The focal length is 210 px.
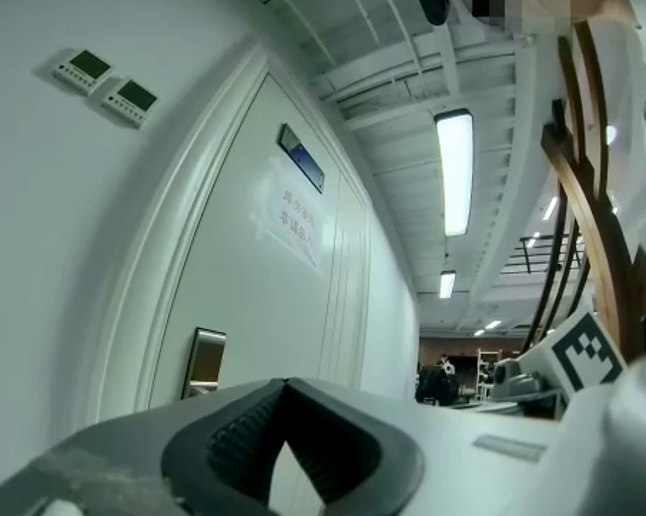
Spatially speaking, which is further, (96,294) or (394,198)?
(394,198)

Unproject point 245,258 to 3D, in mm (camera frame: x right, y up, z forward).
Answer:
(-177, -1, 475)

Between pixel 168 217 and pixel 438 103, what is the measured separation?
1.22 metres

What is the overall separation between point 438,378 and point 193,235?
2.90 meters

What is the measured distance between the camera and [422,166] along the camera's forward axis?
1506mm

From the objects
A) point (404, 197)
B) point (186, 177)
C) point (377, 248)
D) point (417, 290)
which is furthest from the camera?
point (417, 290)

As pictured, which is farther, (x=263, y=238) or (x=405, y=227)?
(x=405, y=227)

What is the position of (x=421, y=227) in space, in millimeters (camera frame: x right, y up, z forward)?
(971, 300, 2108)

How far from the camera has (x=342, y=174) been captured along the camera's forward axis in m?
1.06

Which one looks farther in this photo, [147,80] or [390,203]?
[390,203]

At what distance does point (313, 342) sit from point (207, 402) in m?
0.66

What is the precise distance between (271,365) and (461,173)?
4.557ft

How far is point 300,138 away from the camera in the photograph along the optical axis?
2.468ft

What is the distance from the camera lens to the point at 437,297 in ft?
11.31

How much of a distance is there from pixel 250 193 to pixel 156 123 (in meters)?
0.27

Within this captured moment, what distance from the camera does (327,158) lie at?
0.93 metres

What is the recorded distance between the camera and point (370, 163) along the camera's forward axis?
1.58 m

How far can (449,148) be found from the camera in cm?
106.0

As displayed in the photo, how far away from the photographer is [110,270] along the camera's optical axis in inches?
8.60

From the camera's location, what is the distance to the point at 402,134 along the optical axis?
52.21 inches

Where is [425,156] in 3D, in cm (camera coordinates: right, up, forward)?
(73.6, 70.4, 142.7)

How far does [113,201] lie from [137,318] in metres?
0.19

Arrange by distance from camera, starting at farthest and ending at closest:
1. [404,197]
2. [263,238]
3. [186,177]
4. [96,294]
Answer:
[404,197] → [263,238] → [186,177] → [96,294]
